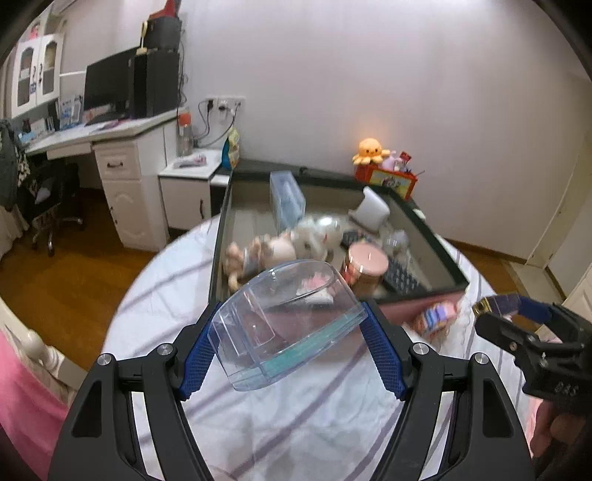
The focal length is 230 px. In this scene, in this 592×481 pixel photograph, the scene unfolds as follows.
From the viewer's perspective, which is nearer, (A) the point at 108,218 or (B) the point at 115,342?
(B) the point at 115,342

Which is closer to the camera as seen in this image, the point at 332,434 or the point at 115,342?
the point at 332,434

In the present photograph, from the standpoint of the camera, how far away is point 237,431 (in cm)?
12.4

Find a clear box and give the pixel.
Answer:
[287,196]

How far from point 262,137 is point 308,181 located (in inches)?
41.82

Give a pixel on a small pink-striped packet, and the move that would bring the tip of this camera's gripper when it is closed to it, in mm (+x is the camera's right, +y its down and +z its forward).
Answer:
(437, 315), offset (146, 37, 54)

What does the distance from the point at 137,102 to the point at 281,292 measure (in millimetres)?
1258

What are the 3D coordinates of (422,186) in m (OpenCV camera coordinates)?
(0.927, -0.396, 1.374)

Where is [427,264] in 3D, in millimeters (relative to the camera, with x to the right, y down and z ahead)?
(193, 31, 280)

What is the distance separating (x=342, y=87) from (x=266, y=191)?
1.096m

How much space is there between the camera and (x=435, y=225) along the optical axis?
1.559 metres

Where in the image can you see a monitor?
(111, 85)

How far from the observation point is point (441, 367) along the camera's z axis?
56 millimetres

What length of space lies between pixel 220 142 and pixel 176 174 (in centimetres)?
39.1

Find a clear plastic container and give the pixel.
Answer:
(285, 318)

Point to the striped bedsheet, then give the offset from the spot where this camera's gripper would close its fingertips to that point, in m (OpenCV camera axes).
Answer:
[296,414], offset (0.005, 0.101, 0.012)

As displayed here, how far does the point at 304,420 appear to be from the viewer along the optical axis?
0.139 metres

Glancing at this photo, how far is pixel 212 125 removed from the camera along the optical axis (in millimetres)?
1183

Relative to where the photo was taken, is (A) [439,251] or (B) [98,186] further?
(B) [98,186]

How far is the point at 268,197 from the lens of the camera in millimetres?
351

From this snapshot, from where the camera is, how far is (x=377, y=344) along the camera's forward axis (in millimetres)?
83

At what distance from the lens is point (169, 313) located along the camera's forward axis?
0.192 meters
